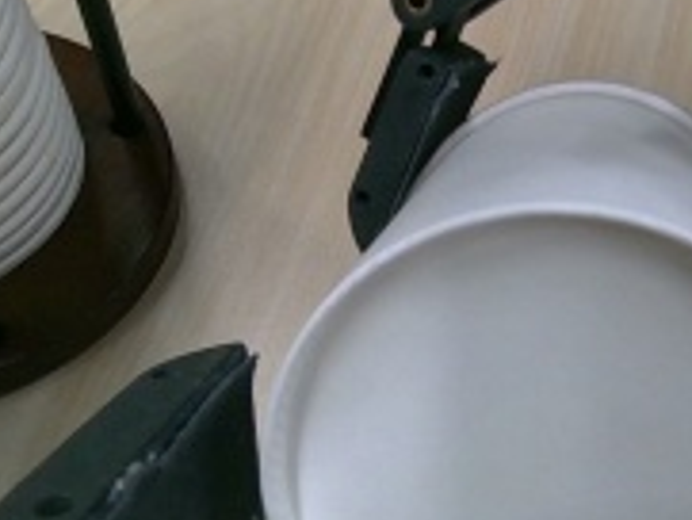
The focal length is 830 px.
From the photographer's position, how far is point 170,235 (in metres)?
0.213

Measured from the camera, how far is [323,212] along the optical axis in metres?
0.223

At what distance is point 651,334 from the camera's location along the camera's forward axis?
64 mm

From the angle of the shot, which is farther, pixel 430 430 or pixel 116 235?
pixel 116 235

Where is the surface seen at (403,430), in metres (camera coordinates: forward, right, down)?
(0.070, 0.005, 0.015)

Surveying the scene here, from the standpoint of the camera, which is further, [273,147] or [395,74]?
[273,147]

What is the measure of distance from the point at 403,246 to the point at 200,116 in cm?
18.3

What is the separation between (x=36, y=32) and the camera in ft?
0.622

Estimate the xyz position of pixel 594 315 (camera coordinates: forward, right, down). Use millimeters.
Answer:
(65, 20, 4)

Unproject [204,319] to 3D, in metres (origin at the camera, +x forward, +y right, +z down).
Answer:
(0.205, -0.032, 0.015)

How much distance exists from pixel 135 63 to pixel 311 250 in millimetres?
80

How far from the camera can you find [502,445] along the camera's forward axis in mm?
69

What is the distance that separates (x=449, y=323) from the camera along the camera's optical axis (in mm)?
67

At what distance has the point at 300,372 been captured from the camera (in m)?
0.070

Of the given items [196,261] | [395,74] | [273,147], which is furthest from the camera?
[273,147]

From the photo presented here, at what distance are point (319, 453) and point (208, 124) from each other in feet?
0.585

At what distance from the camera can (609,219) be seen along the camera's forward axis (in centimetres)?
6.2

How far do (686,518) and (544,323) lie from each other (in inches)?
0.84

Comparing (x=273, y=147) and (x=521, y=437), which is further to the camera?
(x=273, y=147)

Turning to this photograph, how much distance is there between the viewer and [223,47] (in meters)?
0.255

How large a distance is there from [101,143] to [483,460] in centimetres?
17.3

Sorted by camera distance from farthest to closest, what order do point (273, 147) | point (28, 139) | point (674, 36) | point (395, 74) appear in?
point (674, 36) → point (273, 147) → point (28, 139) → point (395, 74)

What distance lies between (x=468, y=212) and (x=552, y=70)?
0.203 metres
